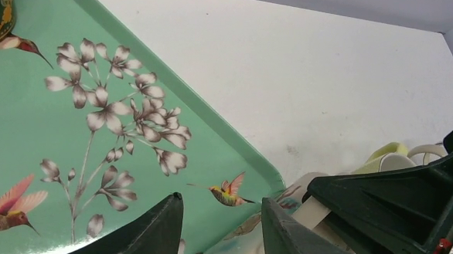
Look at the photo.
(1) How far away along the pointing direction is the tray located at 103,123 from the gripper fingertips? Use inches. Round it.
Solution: 6 inches.
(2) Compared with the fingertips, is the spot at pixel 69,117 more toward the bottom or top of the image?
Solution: Top.
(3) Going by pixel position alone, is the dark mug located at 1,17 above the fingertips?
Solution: Yes.
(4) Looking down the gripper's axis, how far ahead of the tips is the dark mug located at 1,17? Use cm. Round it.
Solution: 19 centimetres.
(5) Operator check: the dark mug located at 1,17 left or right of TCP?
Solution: Left.
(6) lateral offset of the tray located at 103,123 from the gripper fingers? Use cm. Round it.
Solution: Left: 12 centimetres.
